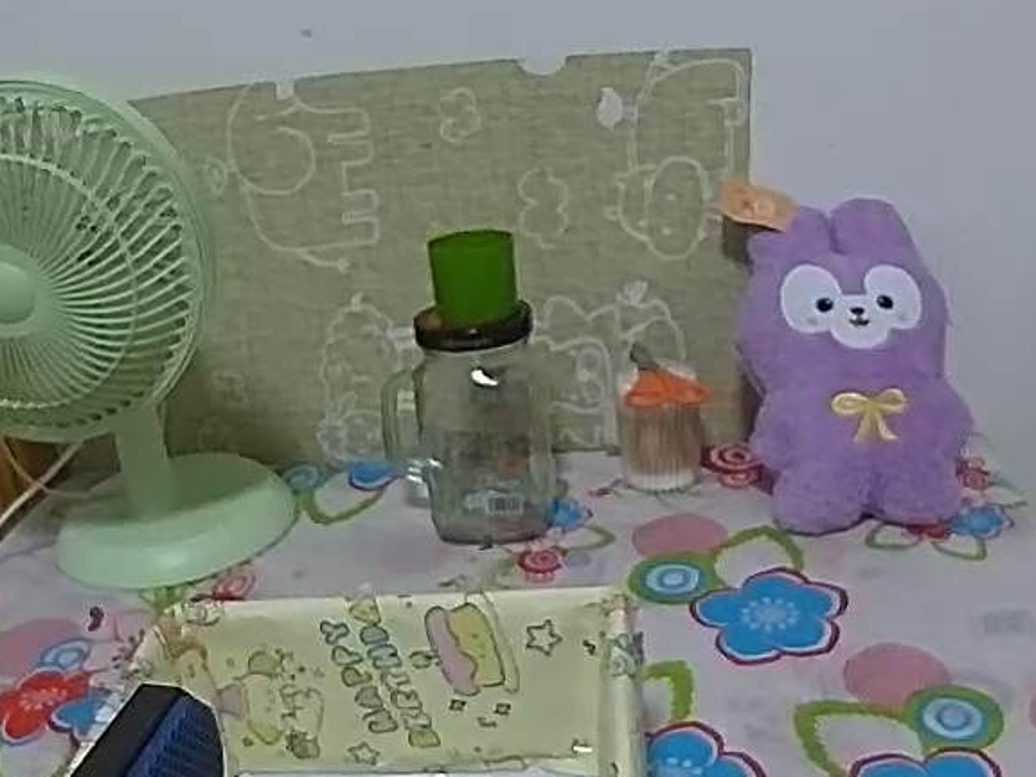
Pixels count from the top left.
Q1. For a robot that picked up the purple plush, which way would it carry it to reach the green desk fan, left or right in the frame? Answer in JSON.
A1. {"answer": "left"}

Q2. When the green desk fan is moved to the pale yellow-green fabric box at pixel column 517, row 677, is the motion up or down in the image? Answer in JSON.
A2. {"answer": "down"}

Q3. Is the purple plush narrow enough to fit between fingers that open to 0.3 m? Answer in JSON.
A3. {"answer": true}

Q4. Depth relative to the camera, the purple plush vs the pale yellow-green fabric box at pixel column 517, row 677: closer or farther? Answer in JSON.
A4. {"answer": "farther"}

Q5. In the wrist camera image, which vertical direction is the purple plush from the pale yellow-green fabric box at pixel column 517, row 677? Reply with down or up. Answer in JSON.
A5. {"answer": "up"}

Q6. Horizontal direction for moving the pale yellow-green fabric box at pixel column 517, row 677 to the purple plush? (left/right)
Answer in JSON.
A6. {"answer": "right"}

